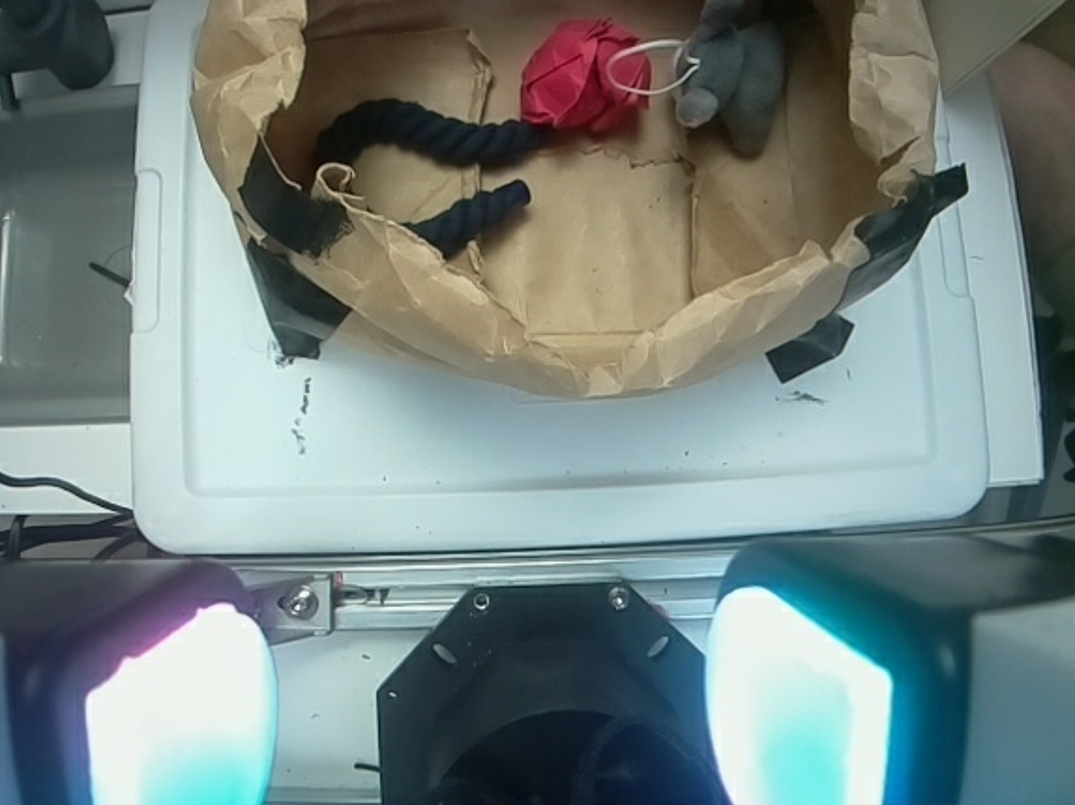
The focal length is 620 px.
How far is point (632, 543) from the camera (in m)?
0.283
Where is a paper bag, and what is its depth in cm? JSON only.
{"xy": [665, 259], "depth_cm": 29.6}
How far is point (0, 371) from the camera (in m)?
0.375
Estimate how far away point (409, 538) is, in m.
0.283
